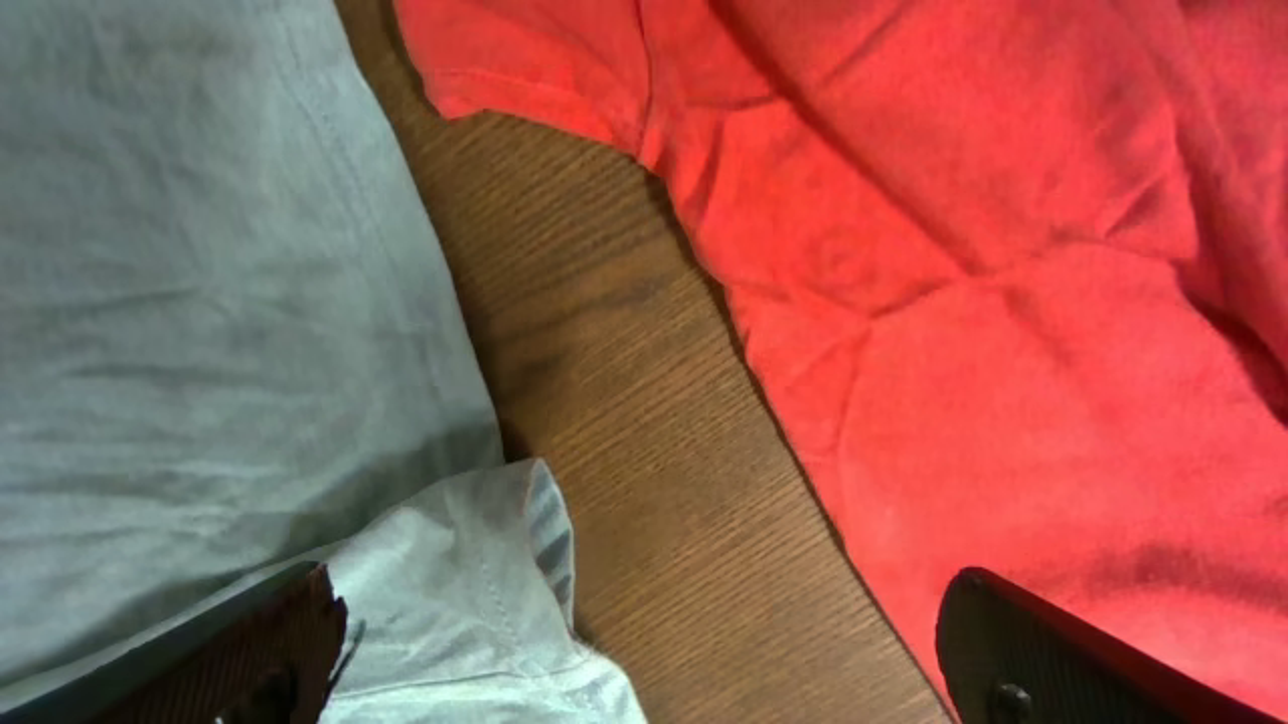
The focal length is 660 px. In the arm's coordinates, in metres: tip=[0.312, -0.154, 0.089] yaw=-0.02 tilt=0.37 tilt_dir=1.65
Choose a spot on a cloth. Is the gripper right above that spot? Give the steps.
Cloth: at (977, 177)
Spot straight below the gripper: (652, 460)
Gap right in the picture ≈ 0.085 m
Gap up in the picture ≈ 0.080 m
Picture right, in the arm's axes = (cos(yaw), sin(yaw)) = (cos(-0.02), sin(-0.02)) = (1.000, -0.020)
Picture up, in the arm's axes = (-sin(yaw), cos(yaw)) = (0.020, 1.000)
Move = gap right * picture right + gap up * picture up = 0.085 * (1.000, -0.020) + 0.080 * (0.020, 1.000) = (0.087, 0.078) m
Goal = tip + move = (0.312, -0.154) + (0.087, 0.078) = (0.399, -0.076) m
Length of the move = sqrt(0.087^2 + 0.078^2) = 0.117 m
Lined up (within 0.02 m)? 0.117 >= 0.02, so no
